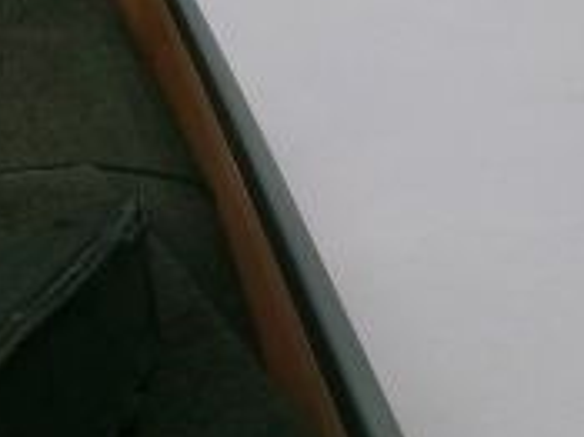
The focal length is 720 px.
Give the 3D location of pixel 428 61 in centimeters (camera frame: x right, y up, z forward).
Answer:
(6.8, 7.7, 34.8)

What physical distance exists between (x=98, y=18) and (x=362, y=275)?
11.4cm

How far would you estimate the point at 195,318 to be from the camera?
10.7cm

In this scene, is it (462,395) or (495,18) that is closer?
(462,395)

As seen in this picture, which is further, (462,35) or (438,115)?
(462,35)

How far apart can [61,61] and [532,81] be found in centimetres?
23.2

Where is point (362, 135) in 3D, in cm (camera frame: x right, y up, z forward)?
(3.0, 3.5, 30.1)

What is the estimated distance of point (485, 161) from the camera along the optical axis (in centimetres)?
29.1

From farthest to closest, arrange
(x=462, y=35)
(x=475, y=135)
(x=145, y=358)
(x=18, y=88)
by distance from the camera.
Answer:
(x=462, y=35) > (x=475, y=135) > (x=18, y=88) > (x=145, y=358)

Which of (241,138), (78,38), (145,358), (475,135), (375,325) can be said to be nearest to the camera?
(145,358)

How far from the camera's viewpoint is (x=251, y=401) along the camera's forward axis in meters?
0.103

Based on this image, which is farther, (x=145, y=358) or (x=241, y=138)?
(x=241, y=138)

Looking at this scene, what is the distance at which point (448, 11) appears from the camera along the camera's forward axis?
1.270 feet

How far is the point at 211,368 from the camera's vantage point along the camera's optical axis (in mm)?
101

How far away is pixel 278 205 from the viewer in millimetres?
132

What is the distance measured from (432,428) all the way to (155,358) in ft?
0.420

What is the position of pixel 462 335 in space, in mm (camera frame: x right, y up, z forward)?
(54, -37, 226)

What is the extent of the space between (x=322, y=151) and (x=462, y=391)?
0.118 meters

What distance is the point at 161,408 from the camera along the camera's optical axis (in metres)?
0.097

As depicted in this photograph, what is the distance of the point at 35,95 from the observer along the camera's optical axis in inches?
6.99

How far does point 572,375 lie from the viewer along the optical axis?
21.6 cm

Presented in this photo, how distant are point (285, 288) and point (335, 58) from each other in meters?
0.236

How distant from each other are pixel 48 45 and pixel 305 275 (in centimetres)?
11.6
